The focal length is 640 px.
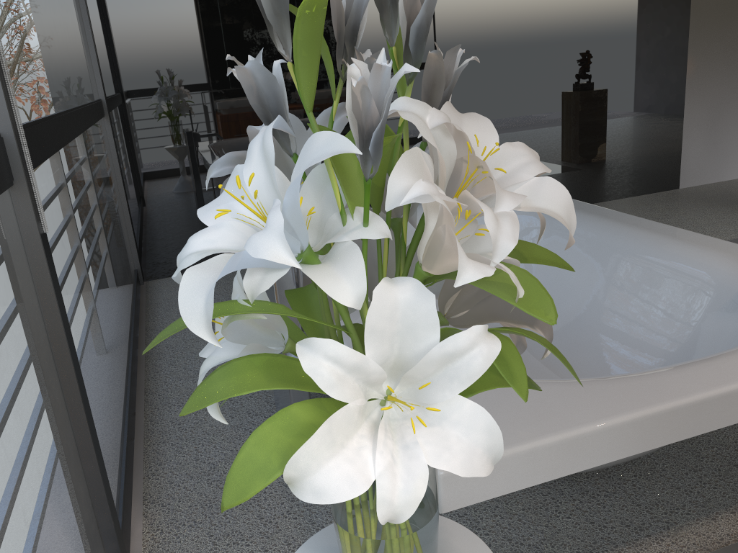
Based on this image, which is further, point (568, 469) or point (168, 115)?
point (168, 115)

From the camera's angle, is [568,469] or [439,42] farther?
[439,42]

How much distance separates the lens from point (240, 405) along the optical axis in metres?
2.32

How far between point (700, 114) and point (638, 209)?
104 centimetres

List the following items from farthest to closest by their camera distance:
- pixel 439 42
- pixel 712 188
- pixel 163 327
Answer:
pixel 712 188
pixel 439 42
pixel 163 327

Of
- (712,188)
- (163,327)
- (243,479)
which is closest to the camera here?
(243,479)

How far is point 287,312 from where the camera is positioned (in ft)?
2.09

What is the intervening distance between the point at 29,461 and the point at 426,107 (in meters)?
1.13

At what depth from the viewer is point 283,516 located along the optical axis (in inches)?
67.9

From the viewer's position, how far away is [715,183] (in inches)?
199

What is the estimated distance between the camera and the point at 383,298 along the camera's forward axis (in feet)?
1.87

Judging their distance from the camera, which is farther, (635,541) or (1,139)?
(635,541)

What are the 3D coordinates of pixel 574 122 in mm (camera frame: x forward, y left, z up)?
(4522, -1451, 1049)

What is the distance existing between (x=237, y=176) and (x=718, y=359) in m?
1.14

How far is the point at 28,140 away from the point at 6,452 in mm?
637

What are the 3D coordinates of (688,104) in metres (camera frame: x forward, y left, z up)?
(4.79, -2.39, 1.25)

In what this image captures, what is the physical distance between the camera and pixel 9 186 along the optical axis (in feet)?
3.65

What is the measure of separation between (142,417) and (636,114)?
4.01m

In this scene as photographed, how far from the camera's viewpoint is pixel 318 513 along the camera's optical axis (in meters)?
1.72

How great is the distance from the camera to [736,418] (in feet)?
4.02

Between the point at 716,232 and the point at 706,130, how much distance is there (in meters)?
1.47

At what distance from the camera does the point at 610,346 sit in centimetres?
218

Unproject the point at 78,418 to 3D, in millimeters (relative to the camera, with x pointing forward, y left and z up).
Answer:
(1292, 586, -301)
